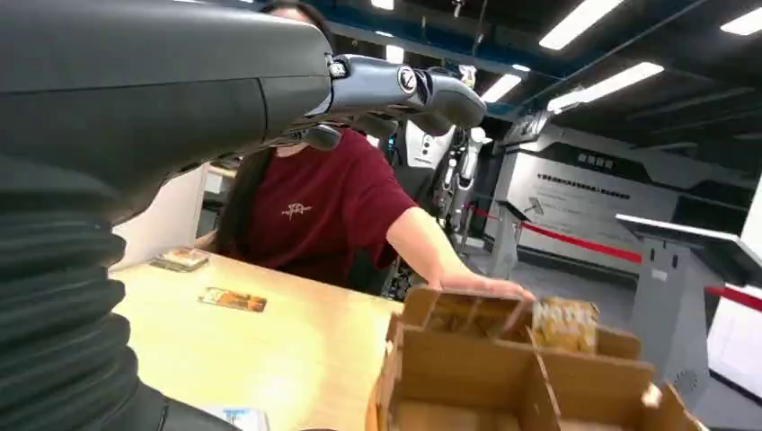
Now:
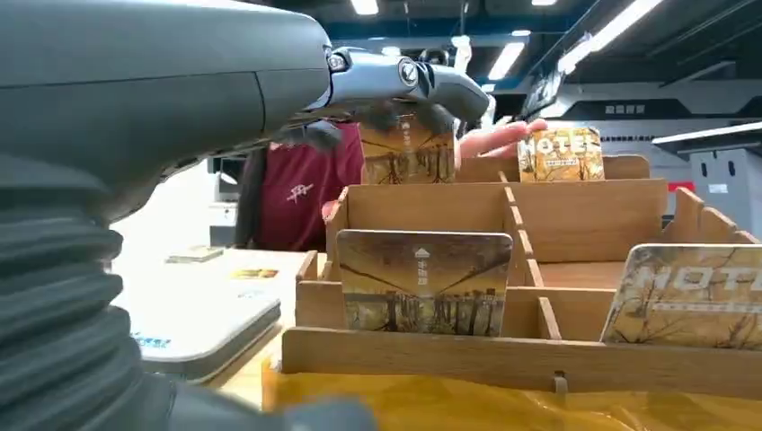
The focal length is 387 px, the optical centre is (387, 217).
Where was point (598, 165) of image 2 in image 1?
[591, 341]
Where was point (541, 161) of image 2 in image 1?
[548, 326]
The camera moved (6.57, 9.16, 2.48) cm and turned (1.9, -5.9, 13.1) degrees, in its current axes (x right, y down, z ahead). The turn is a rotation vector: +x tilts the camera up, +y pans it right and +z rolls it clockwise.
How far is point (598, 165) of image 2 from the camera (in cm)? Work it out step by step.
In image 1: (591, 341)
Lens distortion: small
Corrected for the turn = (591, 341) rotated by (-1.9, 5.9, -13.1) degrees = (674, 306)
Disparity in y = 306 - 165 = 141 px
Pixels from centre = 306 - 217 = 89 px
Depth = (focal length · move down - pixels from centre · move ahead) / disparity = (387 · 9.16 - 89 · 2.48) / 141 = (3544.92 - 220.72) / 141 = 3324.2 / 141 = 23.6 cm
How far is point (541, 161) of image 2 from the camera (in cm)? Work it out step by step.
In image 1: (548, 326)
Lens distortion: small
Corrected for the turn = (548, 326) rotated by (-1.9, 5.9, -13.1) degrees = (622, 299)
Disparity in y = 299 - 161 = 138 px
Pixels from centre = 299 - 217 = 82 px
Depth = (focal length · move down - pixels from centre · move ahead) / disparity = (387 · 9.16 - 82 · 2.48) / 138 = (3544.92 - 203.36) / 138 = 3341.56 / 138 = 24.2 cm
